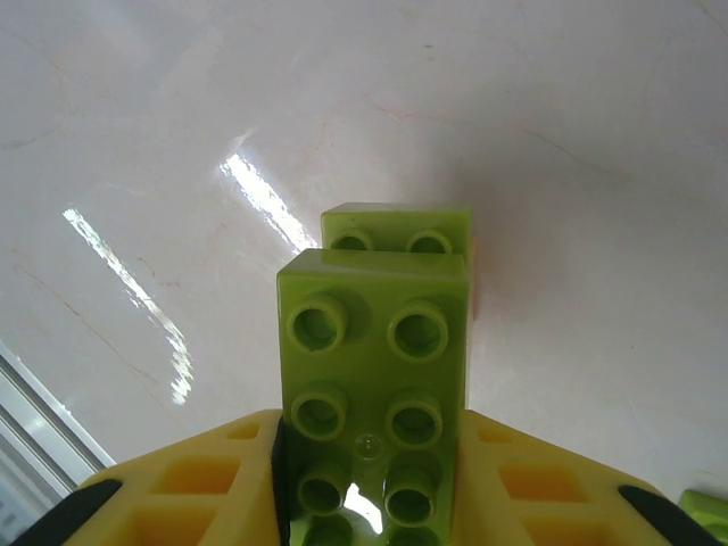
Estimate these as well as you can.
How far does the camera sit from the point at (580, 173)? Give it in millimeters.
Looking through the camera, the point at (580, 173) is about 132 mm away.
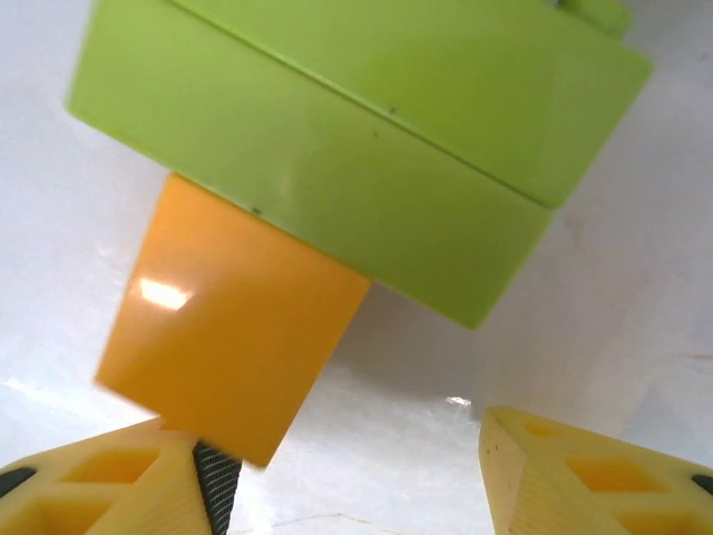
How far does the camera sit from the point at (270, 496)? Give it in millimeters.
Looking through the camera, the point at (270, 496) is about 114 mm away.
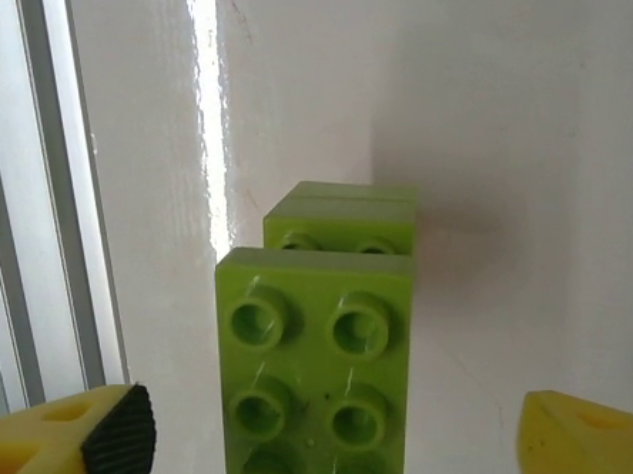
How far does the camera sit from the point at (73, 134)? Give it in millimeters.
Looking through the camera, the point at (73, 134) is about 204 mm away.
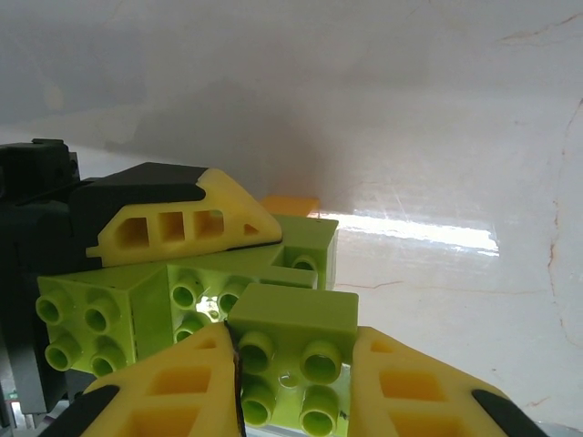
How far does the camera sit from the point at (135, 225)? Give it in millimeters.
Looking through the camera, the point at (135, 225) is about 118 mm away.
